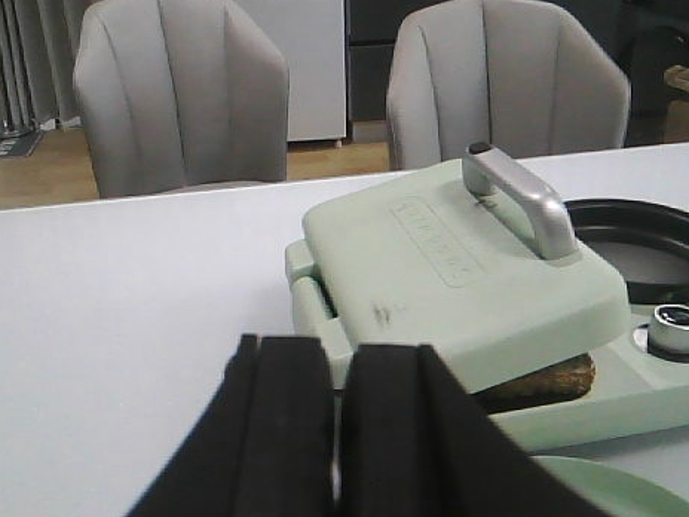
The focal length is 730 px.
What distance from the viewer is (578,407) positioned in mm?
440

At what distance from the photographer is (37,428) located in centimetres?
52.4

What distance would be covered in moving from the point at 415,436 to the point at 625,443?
1.456 ft

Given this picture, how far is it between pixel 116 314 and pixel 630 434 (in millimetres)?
436

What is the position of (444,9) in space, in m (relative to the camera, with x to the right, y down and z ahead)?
(0.200, -0.495, 1.429)

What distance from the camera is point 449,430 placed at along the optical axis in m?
0.09

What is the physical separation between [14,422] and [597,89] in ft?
3.92

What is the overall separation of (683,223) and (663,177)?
33.1 centimetres

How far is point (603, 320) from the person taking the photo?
41.9cm

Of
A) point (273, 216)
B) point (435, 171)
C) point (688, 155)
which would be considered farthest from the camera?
point (688, 155)

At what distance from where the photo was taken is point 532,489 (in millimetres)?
76

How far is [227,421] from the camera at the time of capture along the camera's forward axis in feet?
0.30

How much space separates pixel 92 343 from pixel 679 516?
1.481 feet

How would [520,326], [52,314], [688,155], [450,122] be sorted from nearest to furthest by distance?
[520,326] < [52,314] < [688,155] < [450,122]

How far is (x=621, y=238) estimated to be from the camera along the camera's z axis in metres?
0.65

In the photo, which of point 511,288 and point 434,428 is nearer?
point 434,428

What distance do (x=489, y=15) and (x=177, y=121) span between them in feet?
2.51

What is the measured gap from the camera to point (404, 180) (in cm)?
61.1

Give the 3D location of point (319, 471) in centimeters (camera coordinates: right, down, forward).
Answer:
(-0.3, 2.4, 8.5)

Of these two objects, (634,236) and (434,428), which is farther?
(634,236)

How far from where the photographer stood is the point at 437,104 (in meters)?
1.42

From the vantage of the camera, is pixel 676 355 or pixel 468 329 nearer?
pixel 468 329

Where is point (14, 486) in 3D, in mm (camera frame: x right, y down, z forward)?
(-209, 143, 474)
